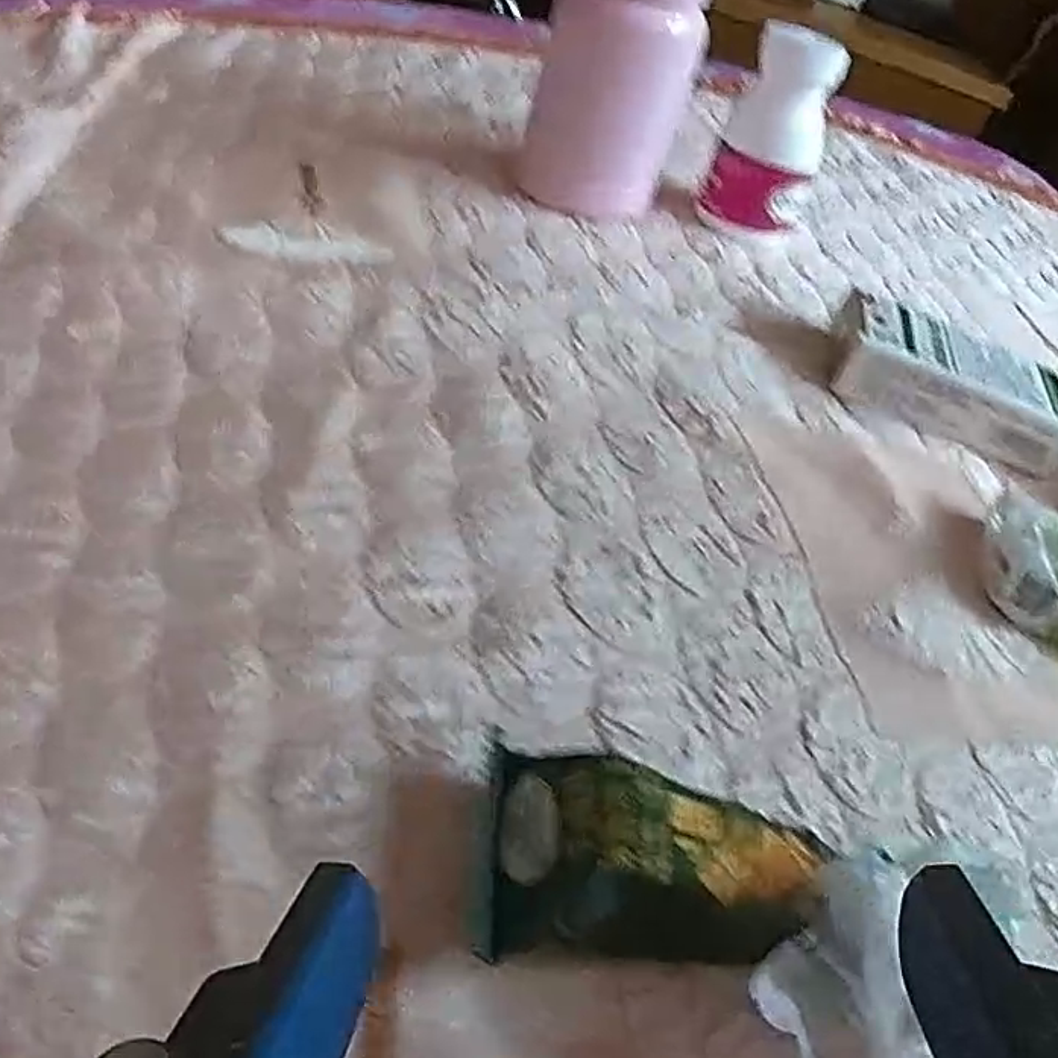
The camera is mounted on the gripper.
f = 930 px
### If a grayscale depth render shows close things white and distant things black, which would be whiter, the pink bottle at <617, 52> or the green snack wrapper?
the green snack wrapper

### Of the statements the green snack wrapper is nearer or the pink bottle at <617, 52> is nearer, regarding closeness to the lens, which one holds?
the green snack wrapper is nearer

